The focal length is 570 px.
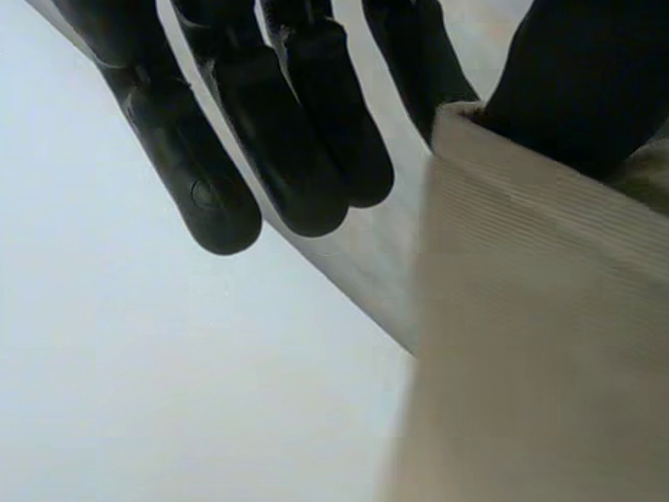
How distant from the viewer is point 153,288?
1.762 feet

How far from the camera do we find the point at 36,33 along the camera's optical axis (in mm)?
609

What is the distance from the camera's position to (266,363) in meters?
0.514

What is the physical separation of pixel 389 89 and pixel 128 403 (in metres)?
0.365

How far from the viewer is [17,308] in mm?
519

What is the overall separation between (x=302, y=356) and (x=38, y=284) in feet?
0.815

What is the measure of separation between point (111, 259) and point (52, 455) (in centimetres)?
17.4

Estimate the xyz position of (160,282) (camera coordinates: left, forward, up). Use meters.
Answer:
(0.161, 0.538, -0.029)

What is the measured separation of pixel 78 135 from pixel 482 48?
40.2cm

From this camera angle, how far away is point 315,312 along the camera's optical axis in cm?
50.1

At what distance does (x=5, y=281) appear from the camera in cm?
52.2

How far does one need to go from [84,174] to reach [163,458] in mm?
279

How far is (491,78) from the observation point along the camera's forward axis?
473mm

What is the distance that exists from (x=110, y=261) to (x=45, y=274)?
0.183ft

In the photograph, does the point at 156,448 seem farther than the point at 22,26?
No

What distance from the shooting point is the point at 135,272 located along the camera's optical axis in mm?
541

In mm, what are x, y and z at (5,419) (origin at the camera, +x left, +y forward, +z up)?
(276, 495, -141)

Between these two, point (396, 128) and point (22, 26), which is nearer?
point (396, 128)

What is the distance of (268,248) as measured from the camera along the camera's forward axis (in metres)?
0.522

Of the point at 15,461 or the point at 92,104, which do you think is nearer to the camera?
the point at 15,461

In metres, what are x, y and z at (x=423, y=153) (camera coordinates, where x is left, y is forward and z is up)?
(-0.080, 0.497, 0.087)
